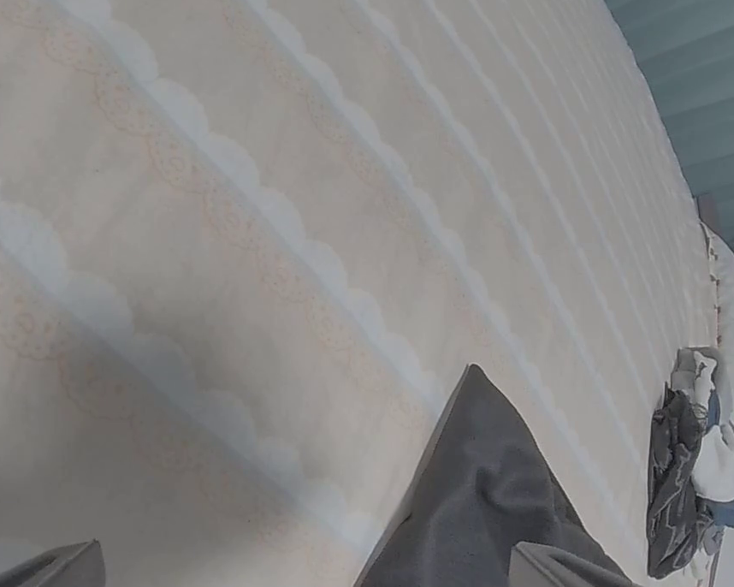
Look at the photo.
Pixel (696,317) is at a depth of 85.5 cm.
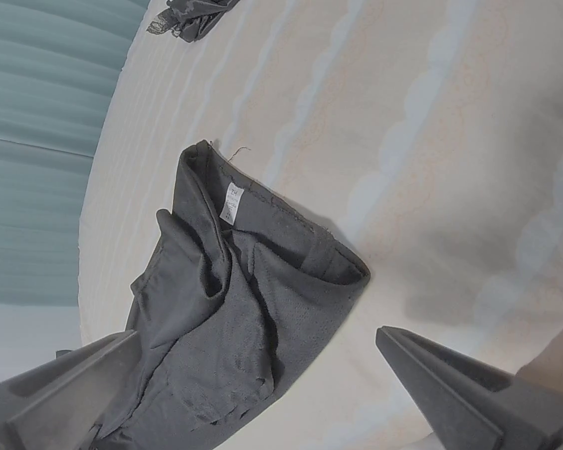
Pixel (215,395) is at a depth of 17.1 cm.
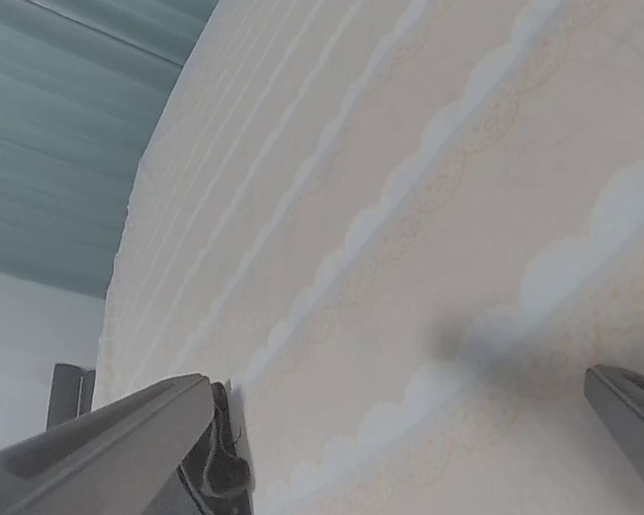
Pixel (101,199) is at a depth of 196.0 cm.
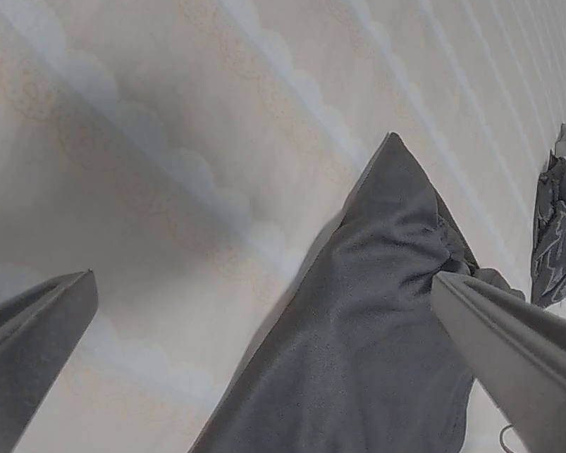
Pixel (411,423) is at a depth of 30.4 cm.
